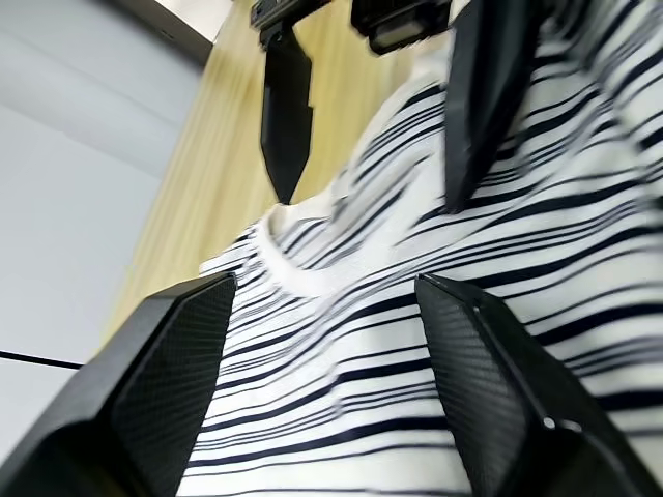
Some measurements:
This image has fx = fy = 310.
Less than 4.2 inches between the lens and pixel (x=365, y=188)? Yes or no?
No

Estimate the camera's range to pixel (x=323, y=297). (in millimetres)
About 168 millimetres from the camera.

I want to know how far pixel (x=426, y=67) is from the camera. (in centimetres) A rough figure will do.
17 centimetres.

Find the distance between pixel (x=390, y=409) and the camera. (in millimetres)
109 millimetres, roughly.

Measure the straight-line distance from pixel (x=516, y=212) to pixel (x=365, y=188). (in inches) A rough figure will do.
Around 3 inches.

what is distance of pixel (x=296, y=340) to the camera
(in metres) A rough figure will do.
Its depth is about 0.17 metres.

